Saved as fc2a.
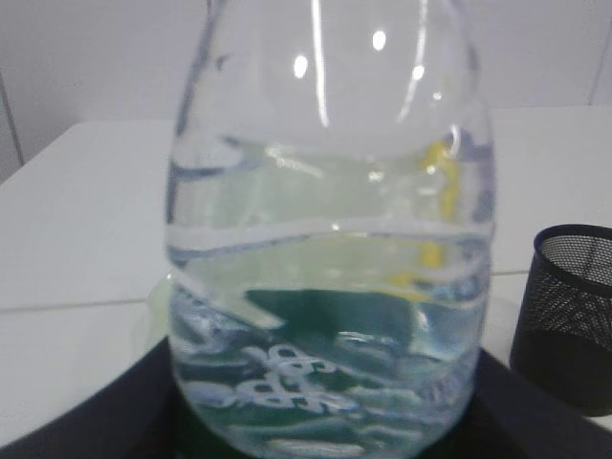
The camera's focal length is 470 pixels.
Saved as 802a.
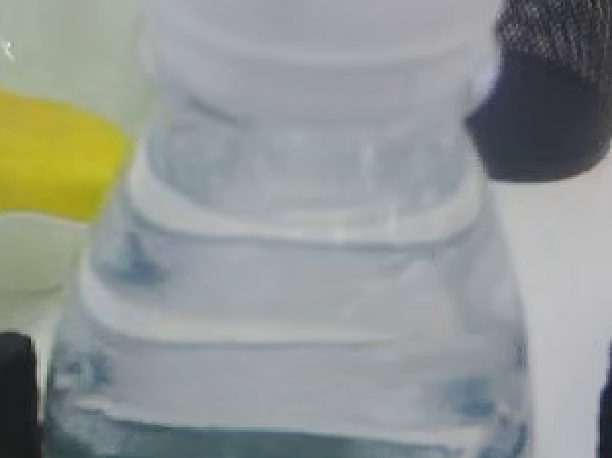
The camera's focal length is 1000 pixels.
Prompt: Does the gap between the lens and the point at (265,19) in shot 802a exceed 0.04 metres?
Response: Yes

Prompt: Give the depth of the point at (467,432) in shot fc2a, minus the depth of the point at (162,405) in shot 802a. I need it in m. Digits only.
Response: -0.021

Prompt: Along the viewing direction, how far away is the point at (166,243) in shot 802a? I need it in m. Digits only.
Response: 0.094

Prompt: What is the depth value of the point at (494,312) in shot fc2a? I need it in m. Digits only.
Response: 0.413

